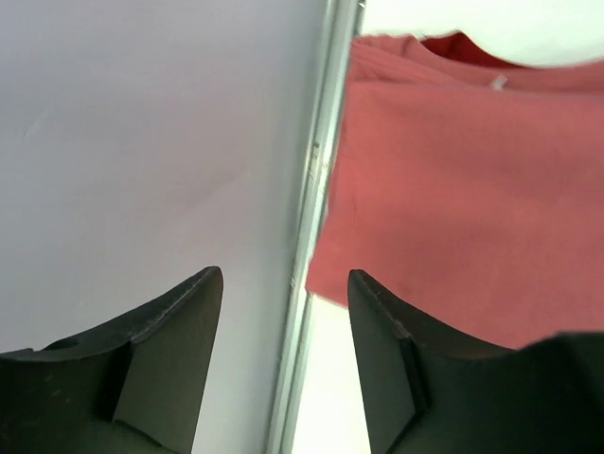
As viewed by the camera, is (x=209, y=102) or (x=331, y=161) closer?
(x=209, y=102)

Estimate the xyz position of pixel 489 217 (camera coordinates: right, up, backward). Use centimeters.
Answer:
(13.3, 0.7, -26.2)

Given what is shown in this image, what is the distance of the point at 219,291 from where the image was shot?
14.9 centimetres

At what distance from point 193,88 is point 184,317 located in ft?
0.648

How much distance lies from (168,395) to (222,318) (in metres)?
0.259

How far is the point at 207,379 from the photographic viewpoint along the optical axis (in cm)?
34.4

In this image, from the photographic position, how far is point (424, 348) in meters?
0.068

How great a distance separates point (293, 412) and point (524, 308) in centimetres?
29.6

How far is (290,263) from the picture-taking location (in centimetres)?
43.0

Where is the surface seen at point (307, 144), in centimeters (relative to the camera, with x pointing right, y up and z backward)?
(0.6, 8.8, -40.0)

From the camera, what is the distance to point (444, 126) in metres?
0.275

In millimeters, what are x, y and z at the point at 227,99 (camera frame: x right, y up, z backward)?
(-58, 98, -287)

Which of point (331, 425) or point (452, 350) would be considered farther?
point (331, 425)

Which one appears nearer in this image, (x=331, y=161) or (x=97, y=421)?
(x=97, y=421)

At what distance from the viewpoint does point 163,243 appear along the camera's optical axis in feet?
0.856

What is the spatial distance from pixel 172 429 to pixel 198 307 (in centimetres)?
3.6

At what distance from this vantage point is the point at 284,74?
0.348 meters

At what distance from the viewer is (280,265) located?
16.48 inches

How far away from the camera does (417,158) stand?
0.287m

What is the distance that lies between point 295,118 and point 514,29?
20.3 centimetres

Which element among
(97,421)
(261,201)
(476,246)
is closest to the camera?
(97,421)

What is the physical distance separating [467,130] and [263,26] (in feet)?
0.601

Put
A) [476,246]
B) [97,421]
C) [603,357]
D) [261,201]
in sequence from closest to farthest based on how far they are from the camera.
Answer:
[603,357]
[97,421]
[476,246]
[261,201]
